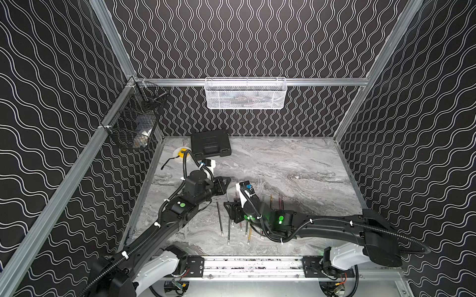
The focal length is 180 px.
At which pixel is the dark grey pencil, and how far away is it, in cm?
(219, 216), 89.1 cm
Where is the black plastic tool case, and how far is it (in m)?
(214, 143), 1.141 m
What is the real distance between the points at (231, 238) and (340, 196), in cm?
59.9
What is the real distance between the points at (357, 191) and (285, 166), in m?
0.416
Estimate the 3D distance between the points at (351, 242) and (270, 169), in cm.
64.0
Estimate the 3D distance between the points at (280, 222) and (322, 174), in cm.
61.3
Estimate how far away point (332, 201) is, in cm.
94.9
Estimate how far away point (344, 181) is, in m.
1.024
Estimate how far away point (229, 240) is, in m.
0.826
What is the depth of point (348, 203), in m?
0.938
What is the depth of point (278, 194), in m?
0.972
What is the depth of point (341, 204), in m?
0.941
